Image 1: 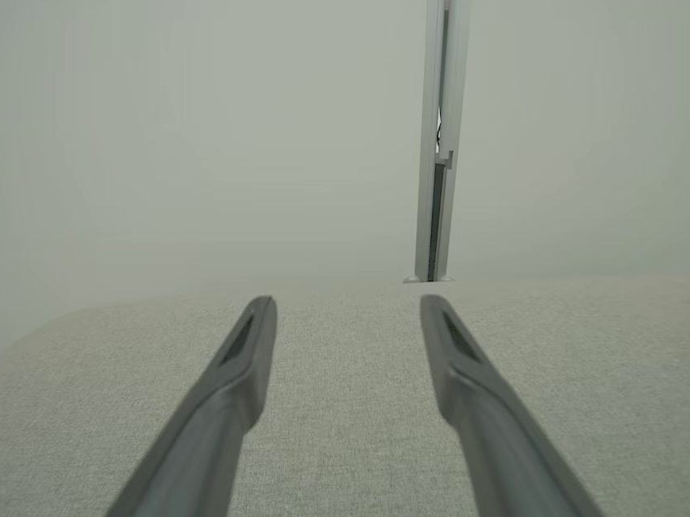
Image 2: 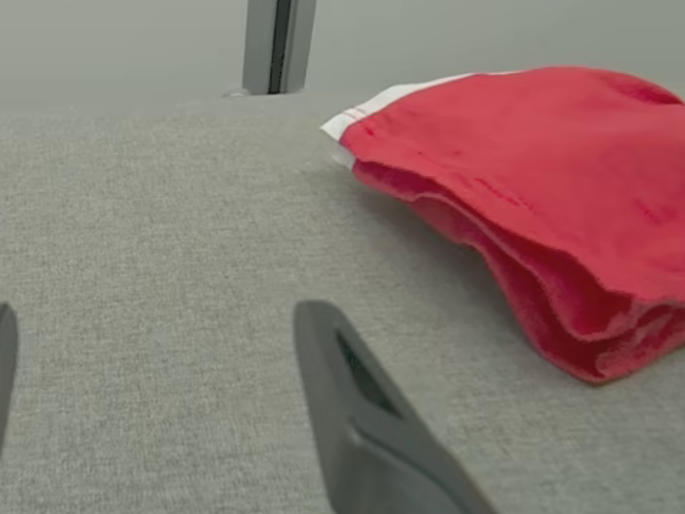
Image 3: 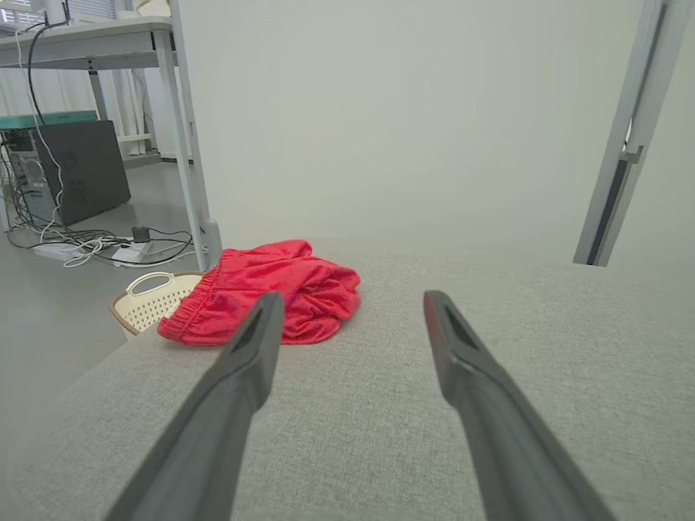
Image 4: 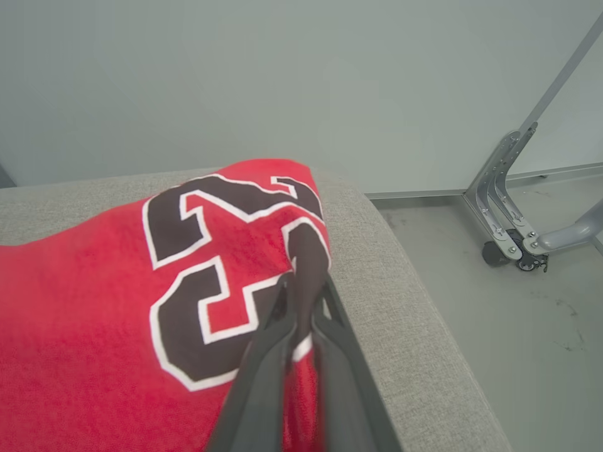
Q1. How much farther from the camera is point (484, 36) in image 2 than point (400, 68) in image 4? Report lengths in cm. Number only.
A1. 28.7

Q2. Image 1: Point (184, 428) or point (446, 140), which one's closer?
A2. point (184, 428)

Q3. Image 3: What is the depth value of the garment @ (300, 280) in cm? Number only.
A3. 31.0

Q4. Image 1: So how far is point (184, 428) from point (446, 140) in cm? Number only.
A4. 78.6

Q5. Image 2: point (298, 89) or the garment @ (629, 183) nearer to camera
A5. garment @ (629, 183)

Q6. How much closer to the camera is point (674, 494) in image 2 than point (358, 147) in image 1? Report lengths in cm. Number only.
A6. 56.4

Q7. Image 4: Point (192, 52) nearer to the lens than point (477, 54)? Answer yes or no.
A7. yes

